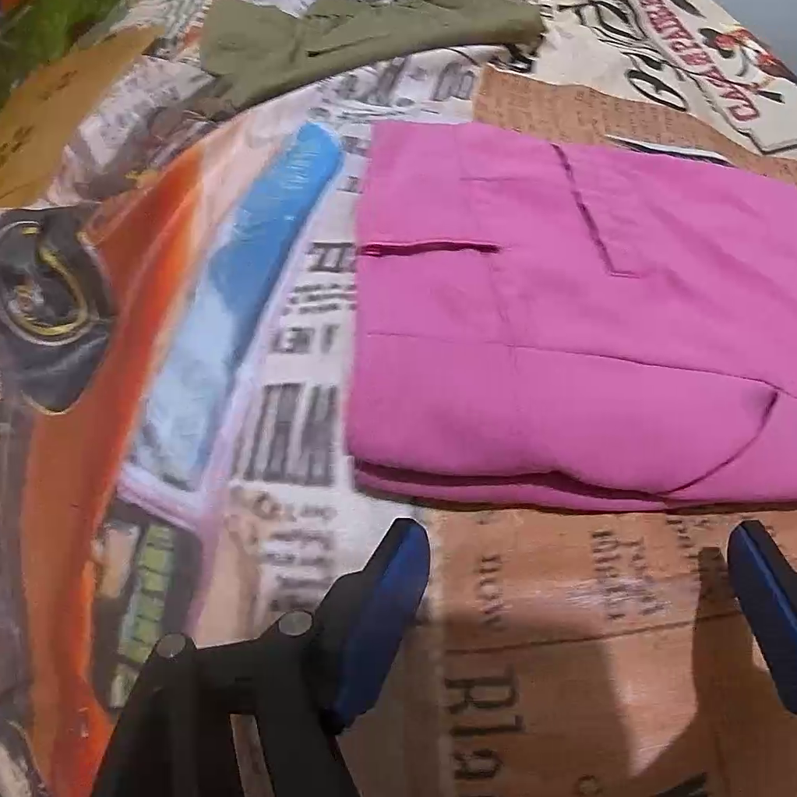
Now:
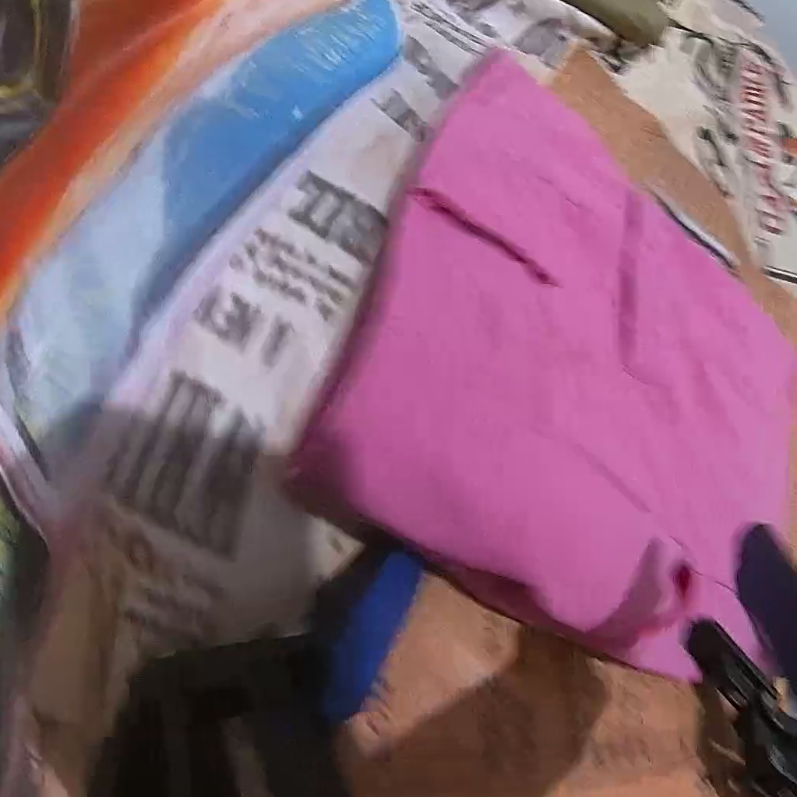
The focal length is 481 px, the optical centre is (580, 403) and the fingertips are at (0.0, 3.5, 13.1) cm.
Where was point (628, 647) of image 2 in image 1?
[720, 482]
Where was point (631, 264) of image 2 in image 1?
[580, 197]
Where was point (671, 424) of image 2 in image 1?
[688, 298]
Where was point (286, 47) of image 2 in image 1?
[262, 190]
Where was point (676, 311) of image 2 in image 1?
[663, 206]
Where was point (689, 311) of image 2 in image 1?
[676, 202]
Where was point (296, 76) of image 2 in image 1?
[278, 201]
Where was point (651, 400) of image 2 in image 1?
[658, 288]
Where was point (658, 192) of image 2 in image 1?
[624, 139]
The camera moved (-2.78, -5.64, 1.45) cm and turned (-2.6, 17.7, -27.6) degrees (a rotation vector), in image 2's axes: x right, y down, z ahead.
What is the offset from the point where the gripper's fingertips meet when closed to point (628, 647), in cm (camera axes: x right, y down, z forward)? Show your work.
Same point in image 1: (720, 482)
Lens distortion: too large to triangulate
Depth by eye ≈ 14.9 cm
Right of the camera ≈ 1.6 cm
Down from the camera ≈ 8.3 cm
Offset = (right, down, depth) - fingertips = (1.6, 8.3, 14.9) - (0.0, 3.5, 13.1) = (1.6, 4.8, 1.8) cm
Between the fingers? no
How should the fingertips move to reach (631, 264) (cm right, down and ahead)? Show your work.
Same point in image 1: (580, 197)
Lens distortion: too large to triangulate
Depth by eye ≈ 20.9 cm
Right of the camera ≈ 2.3 cm
Down from the camera ≈ -6.3 cm
Offset = (right, down, depth) - fingertips = (2.3, -6.3, 20.9) - (0.0, 3.5, 13.1) = (2.3, -9.8, 7.8) cm
Between the fingers? no
